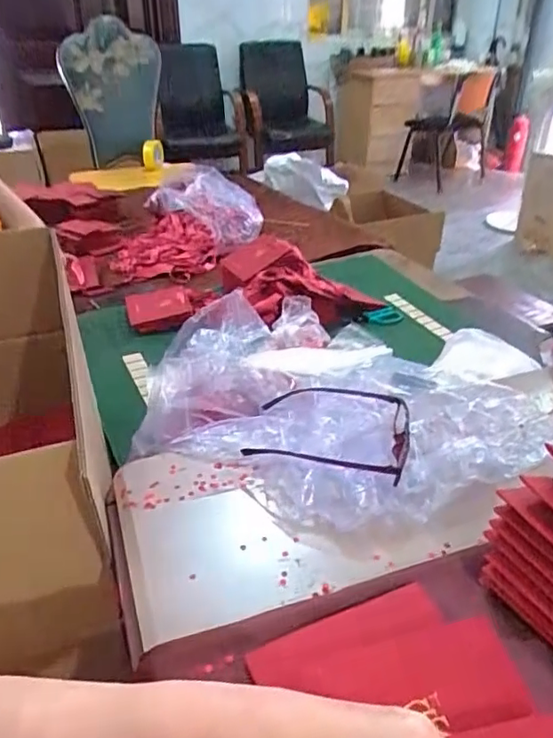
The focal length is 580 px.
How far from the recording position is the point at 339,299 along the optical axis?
135.0cm

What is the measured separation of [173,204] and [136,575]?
153.5 centimetres

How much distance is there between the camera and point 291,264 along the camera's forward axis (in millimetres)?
1421

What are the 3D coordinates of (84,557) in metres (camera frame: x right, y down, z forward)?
(-0.170, 0.167, 0.510)

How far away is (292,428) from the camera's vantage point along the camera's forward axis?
52.8 centimetres

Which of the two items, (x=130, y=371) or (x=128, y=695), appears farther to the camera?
(x=130, y=371)

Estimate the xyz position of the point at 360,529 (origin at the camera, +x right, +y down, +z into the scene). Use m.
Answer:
(0.069, 0.132, 0.472)

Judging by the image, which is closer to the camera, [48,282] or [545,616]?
[545,616]

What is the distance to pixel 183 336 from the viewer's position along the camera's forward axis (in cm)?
78.6

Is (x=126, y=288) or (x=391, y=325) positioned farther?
(x=126, y=288)

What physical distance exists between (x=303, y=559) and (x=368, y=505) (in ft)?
0.226

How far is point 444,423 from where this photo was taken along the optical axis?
1.876 ft

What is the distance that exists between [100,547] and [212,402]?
0.235 m

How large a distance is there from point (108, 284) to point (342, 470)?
4.049 ft

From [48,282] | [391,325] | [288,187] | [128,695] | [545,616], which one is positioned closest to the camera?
[128,695]

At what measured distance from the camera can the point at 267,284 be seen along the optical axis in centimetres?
131.1

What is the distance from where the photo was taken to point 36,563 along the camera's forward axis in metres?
0.502

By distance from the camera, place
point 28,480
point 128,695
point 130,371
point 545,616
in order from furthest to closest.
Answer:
point 130,371 > point 28,480 > point 545,616 > point 128,695

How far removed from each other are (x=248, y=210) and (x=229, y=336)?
1.121 metres

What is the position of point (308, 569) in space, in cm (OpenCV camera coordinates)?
(2.4, 15.5, 44.5)

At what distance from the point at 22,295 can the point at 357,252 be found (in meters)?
1.028

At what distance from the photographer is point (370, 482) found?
0.482 meters

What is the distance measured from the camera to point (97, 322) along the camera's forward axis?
135.0 centimetres
